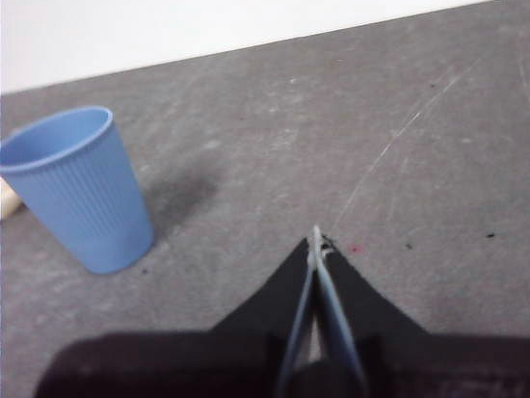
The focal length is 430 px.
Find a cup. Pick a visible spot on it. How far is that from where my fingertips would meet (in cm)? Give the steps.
Where the fingertips would meet: pixel (315, 249), depth: about 13.4 cm
Cup: pixel (79, 189), depth: about 28.2 cm
Ahead = object depth - fingertip depth = 28.2 - 13.4 = 14.8 cm
Right of the fingertips: about -15.2 cm
Down from the fingertips: about -1.0 cm
Straight-line distance = sqrt(ahead^2 + right^2 + down^2) = sqrt(14.8^2 + (-15.2)^2 + (-1.0)^2) = 21.2 cm
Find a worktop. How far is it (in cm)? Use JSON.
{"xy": [462, 156], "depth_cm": 35.9}
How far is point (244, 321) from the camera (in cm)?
8.2
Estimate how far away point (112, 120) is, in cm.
30.2
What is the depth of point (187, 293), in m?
0.296
